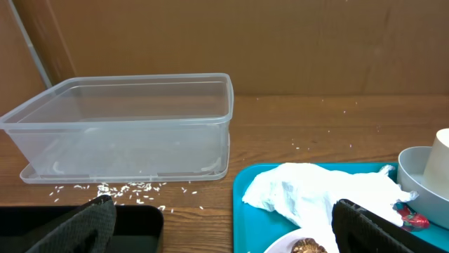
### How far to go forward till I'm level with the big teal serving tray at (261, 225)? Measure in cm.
About 11.9 cm along the axis.

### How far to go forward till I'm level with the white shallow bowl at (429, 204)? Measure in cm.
About 11.9 cm along the axis.

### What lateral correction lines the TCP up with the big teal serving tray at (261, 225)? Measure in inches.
Around 1.7 in right.

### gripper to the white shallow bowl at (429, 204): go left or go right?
Easy: right.

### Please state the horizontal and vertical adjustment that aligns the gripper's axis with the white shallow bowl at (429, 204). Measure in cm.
It's 22.9 cm right and 11.7 cm down in the gripper's frame.

